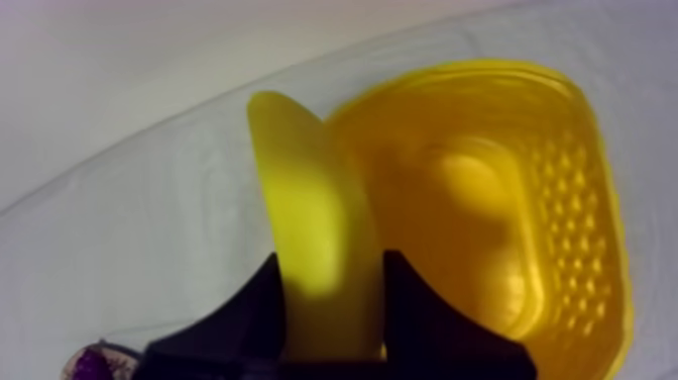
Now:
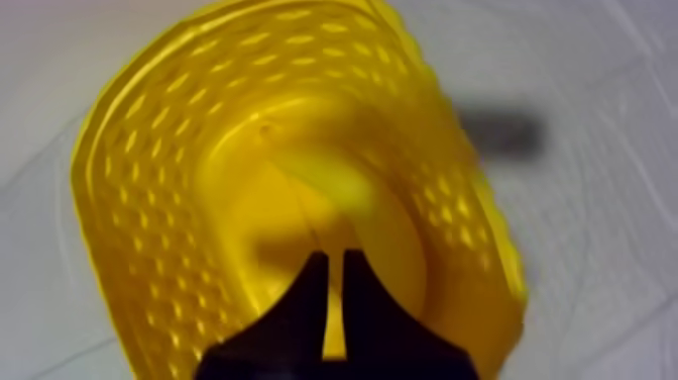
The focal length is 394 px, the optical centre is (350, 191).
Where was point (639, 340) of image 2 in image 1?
out of view
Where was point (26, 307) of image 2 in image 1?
[127, 262]
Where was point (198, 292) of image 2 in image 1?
hidden
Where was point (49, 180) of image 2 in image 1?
[181, 144]
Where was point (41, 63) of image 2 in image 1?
[209, 33]
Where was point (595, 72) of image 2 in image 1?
out of view
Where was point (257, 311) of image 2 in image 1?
hidden
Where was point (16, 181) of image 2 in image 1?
[135, 135]
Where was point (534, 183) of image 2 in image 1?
[631, 249]
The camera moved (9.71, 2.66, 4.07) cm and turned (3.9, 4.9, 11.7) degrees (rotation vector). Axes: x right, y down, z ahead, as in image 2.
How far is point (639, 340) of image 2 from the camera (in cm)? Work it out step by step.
In image 1: out of view, so can't triangulate
Depth by eye ≈ 21.5 cm
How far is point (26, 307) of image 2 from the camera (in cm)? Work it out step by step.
In image 1: (127, 262)
Lens distortion: too large to triangulate
Depth by eye ≈ 29.7 cm
